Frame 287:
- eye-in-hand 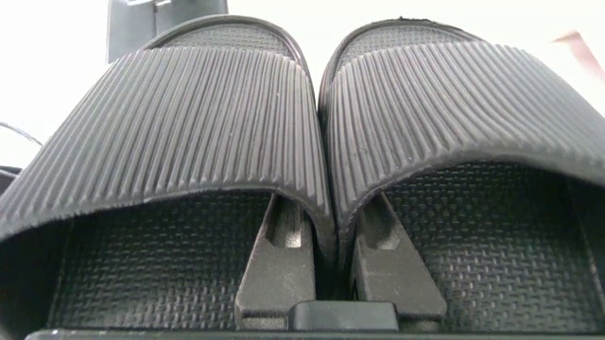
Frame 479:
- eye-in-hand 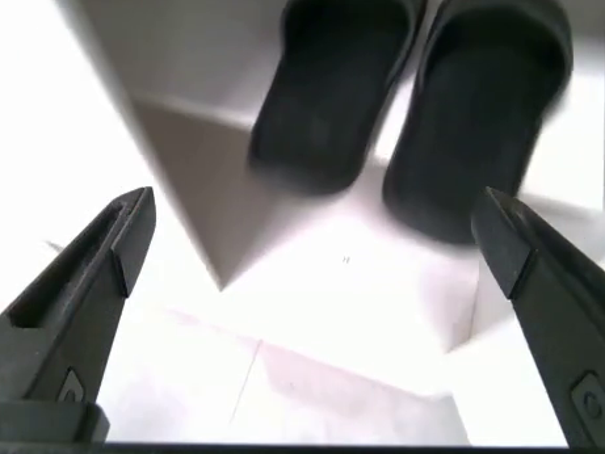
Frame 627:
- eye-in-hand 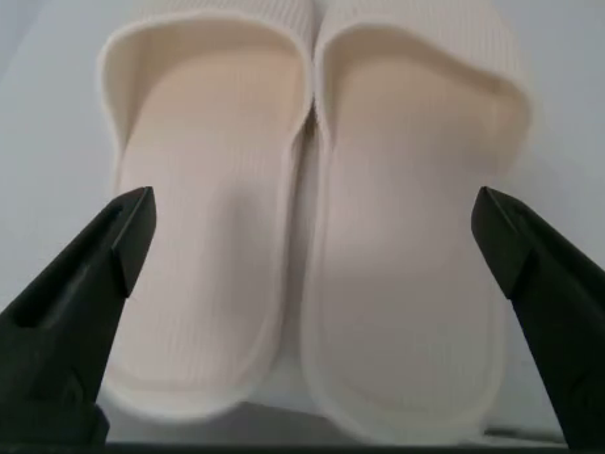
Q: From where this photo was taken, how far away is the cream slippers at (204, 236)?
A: The cream slippers at (204, 236) appears at a camera distance of 18.2 centimeters.
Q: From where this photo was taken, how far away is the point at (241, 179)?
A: The estimated depth of the point at (241, 179) from the camera is 19.3 centimeters.
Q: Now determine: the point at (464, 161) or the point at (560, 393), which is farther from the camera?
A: Given the point at (464, 161) and the point at (560, 393), the farther one from the lens is the point at (464, 161).
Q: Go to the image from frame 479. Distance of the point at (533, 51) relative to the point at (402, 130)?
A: The point at (402, 130) and the point at (533, 51) are 9.5 centimeters apart.
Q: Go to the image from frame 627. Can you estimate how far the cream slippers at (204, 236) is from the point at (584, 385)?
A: In the real scene, the point at (584, 385) and the cream slippers at (204, 236) are separated by 14.0 centimeters, point to point.
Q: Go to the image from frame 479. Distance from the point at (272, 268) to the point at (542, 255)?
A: As the crow flies, the point at (542, 255) to the point at (272, 268) is 41.7 centimeters.
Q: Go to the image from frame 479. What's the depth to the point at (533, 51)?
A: The point at (533, 51) sits 27.8 centimeters from the camera.
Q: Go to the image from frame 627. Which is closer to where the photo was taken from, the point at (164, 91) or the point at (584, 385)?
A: Of the two, the point at (164, 91) and the point at (584, 385), the one nearest the camera is the point at (584, 385).
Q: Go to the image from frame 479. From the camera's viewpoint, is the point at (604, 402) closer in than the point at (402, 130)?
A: Yes
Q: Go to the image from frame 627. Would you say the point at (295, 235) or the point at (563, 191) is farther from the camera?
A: Comparing how far the point at (295, 235) and the point at (563, 191) are from the camera, the farther is the point at (563, 191).
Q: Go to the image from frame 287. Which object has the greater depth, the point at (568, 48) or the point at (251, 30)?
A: Comparing the point at (251, 30) and the point at (568, 48), the more distant object is the point at (568, 48).
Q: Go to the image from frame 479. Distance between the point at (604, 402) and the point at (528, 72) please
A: The vector from the point at (604, 402) to the point at (528, 72) has a length of 25.7 centimeters.
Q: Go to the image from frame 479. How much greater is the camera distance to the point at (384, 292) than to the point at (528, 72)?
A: Relative to the point at (528, 72), the point at (384, 292) is further back by 20.7 centimeters.
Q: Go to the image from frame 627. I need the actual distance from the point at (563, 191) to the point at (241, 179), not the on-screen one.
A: The direct distance between the point at (563, 191) and the point at (241, 179) works out to 16.6 centimeters.
